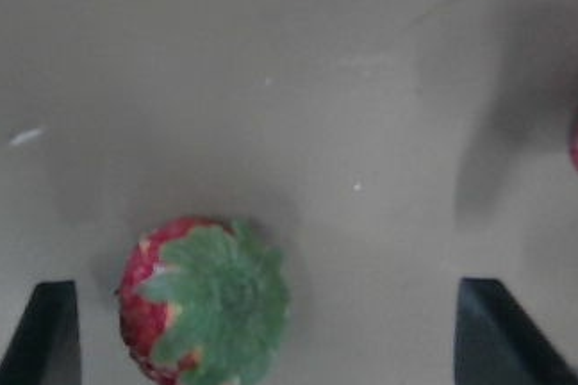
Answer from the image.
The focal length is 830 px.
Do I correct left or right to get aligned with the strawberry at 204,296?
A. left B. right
A
